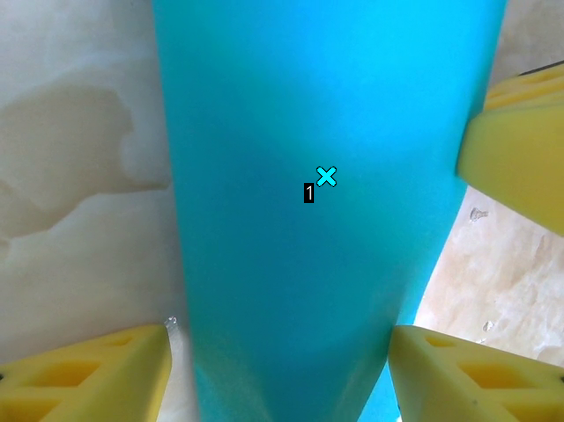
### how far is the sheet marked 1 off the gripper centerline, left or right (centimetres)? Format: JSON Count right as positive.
{"right_cm": 1.0}

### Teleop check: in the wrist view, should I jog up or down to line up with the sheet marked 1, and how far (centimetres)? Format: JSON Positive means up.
{"up_cm": 4.7}

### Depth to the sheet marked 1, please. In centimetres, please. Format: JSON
{"answer_cm": 7.4}

